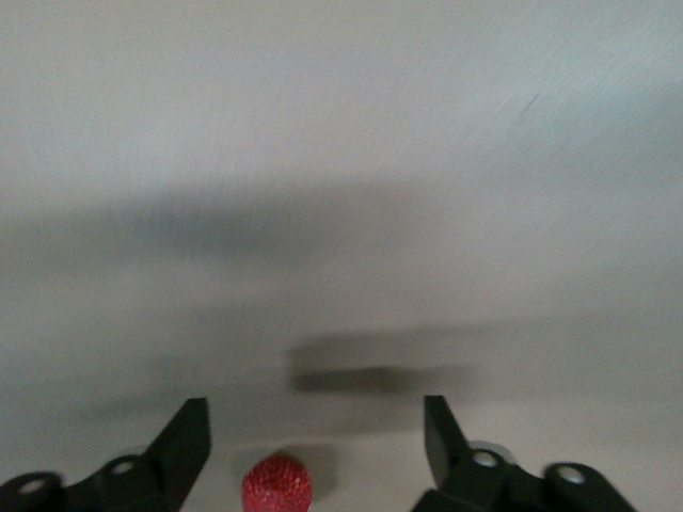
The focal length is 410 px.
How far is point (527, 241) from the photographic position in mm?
161

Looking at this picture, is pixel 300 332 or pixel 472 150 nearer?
pixel 472 150

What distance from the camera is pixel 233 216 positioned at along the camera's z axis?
175 mm

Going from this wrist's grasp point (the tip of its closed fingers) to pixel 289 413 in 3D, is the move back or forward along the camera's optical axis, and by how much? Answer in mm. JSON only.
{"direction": "forward", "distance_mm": 28}

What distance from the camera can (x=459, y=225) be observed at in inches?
6.44

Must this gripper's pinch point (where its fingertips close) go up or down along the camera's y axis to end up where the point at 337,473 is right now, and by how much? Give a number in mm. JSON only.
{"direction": "down", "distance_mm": 43}

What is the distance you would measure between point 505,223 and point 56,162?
0.19 m

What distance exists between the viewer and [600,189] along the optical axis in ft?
0.50

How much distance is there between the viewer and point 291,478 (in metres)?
0.19

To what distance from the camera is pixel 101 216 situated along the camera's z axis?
0.18 meters

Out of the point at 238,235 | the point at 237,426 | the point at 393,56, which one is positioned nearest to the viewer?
the point at 393,56

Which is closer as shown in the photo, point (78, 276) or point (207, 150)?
point (207, 150)

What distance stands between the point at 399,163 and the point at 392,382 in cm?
9.3

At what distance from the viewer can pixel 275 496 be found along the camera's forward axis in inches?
7.45

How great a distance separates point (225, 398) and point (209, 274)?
0.06 m

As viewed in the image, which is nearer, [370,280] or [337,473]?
[370,280]

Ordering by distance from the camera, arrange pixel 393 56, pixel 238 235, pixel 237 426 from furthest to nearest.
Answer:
pixel 237 426 → pixel 238 235 → pixel 393 56

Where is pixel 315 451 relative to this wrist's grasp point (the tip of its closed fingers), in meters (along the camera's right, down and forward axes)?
(-0.003, 0.032, 0.030)

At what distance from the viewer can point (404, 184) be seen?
6.42 inches

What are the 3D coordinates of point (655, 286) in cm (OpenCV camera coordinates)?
(12.0, 1.1, 15.8)

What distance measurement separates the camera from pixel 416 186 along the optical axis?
0.534ft

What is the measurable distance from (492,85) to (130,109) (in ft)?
0.48

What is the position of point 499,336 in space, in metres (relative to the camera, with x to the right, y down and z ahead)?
(0.064, 0.033, 0.170)

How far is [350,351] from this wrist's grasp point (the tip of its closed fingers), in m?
0.03

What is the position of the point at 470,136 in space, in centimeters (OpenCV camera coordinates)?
(4.8, -4.6, 15.6)

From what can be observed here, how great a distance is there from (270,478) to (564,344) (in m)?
0.14

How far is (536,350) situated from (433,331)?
42mm
